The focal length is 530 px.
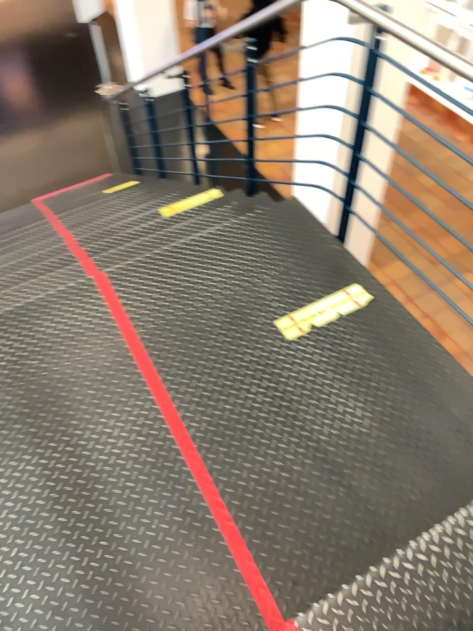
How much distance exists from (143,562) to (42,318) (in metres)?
1.11

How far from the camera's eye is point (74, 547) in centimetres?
158

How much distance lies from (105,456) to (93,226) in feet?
6.08

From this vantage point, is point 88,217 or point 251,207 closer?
point 251,207

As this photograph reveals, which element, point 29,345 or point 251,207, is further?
point 251,207

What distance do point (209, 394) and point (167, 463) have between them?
29cm

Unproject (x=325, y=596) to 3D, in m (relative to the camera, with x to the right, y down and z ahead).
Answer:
(0.24, 0.77, 1.40)

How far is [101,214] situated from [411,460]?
107 inches

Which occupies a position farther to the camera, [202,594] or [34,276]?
[34,276]

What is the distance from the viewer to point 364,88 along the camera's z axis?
6.35 feet

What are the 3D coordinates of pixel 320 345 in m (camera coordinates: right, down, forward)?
(0.32, 0.14, 2.01)

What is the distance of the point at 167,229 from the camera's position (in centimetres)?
275

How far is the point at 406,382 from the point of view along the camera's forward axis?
1.89 metres

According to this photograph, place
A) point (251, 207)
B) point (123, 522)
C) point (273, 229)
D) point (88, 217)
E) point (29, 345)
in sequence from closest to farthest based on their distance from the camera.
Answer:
point (123, 522) < point (29, 345) < point (273, 229) < point (251, 207) < point (88, 217)

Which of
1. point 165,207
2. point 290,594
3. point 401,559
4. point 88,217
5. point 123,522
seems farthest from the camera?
point 88,217

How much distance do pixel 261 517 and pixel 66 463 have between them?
2.18ft

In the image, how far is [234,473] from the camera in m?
1.70

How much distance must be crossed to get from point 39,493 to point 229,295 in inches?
39.8

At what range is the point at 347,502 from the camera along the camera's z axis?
5.33 ft

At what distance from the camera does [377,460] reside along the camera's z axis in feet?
5.60

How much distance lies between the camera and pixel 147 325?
210 centimetres

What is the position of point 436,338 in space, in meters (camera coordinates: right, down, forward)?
(0.76, 0.11, 1.99)

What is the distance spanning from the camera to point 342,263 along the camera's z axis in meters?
2.24
